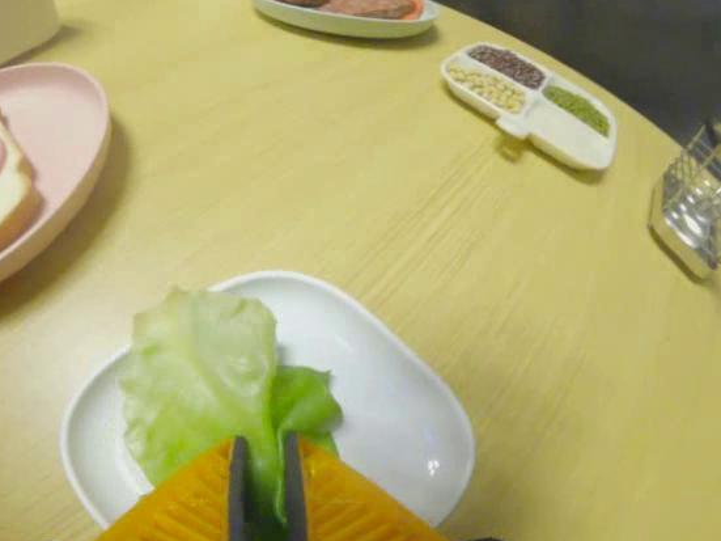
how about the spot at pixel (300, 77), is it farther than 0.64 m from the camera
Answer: no
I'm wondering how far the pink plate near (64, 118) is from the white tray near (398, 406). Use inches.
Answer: 10.8 in
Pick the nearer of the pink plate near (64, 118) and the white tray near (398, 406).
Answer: the white tray
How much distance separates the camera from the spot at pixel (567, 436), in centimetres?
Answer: 19.1 cm
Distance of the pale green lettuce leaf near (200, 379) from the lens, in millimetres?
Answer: 138 mm
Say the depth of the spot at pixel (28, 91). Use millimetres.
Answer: 212 mm
